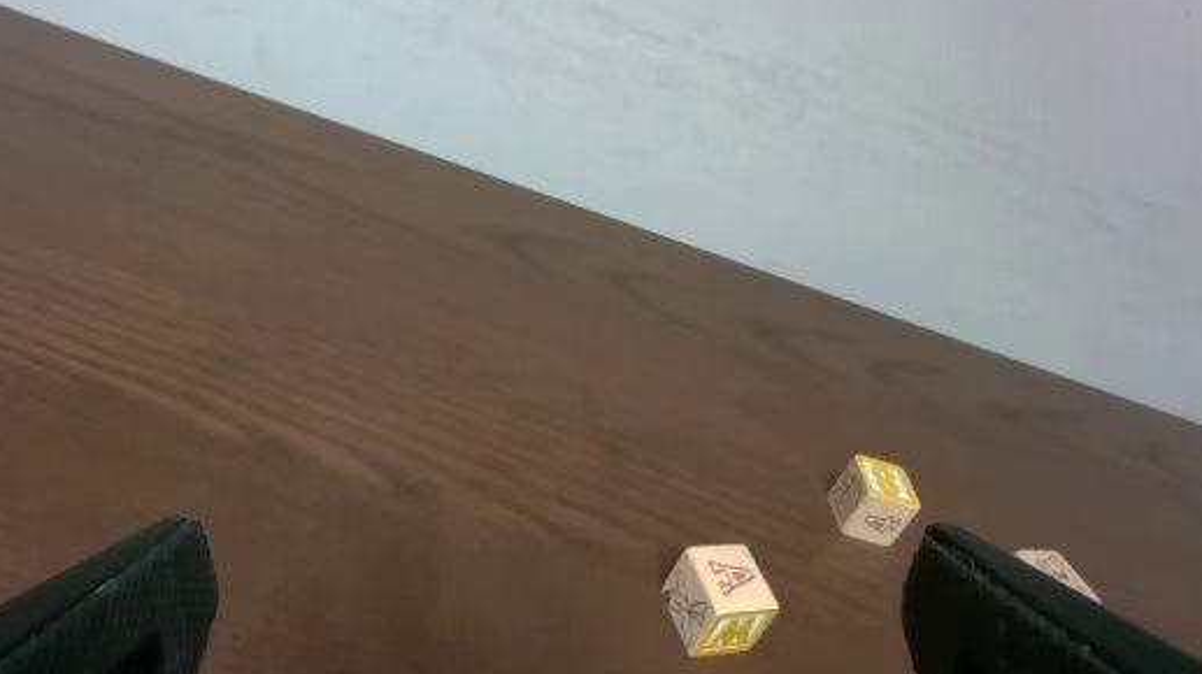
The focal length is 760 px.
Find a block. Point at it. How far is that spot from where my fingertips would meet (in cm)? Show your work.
Where the fingertips would meet: pixel (546, 561), depth ≈ 9.5 cm
Block: pixel (717, 591), depth ≈ 28.8 cm
Ahead = object depth − fingertip depth = 28.8 − 9.5 = 19.3 cm
Right of the fingertips ≈ 6.3 cm
Down from the fingertips ≈ 8.0 cm
Distance = √(ahead² + right² + down²) = √(19.3² + 6.3² + 8.0²) = 21.8 cm
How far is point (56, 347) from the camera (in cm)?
32.3
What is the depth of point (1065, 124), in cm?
58.7
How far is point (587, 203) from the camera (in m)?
0.657
